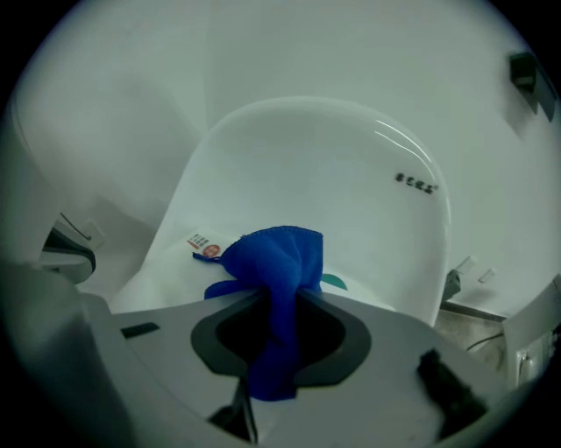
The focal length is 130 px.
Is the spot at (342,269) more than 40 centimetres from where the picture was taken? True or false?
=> false
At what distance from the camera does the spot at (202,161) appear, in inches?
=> 6.5 inches
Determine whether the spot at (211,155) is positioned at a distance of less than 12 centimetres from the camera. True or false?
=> false
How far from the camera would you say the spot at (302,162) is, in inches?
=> 5.4 inches
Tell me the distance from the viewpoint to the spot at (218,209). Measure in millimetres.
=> 182 millimetres
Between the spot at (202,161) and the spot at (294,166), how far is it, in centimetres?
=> 13.2 centimetres
